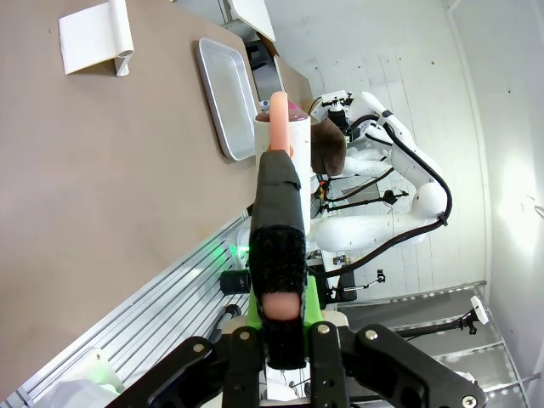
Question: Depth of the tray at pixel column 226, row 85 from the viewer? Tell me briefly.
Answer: 34 inches from the camera.

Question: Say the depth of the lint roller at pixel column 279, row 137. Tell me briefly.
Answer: 6 inches.

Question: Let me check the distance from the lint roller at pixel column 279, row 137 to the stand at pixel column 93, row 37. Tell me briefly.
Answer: Just about 16 inches.

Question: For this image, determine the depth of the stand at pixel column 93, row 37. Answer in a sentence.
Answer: It's roughly 13 inches from the lens.

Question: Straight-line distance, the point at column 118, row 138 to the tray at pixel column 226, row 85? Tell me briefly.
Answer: roughly 20 inches

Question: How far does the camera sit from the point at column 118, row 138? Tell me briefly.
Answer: 18 inches.

